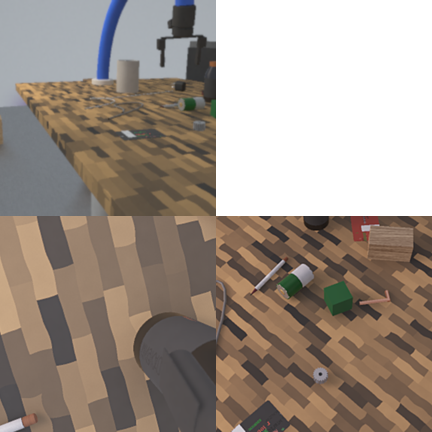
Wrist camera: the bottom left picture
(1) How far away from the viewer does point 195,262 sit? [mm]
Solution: I'd say 227 millimetres.
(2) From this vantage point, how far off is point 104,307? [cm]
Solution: 22.0 centimetres, roughly.
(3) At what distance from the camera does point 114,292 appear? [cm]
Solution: Looks like 22.0 centimetres.
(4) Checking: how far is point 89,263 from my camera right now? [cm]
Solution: The depth is 21.2 centimetres.
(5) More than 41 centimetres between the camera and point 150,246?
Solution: No.
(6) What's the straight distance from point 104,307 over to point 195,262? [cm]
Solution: 7.1 centimetres
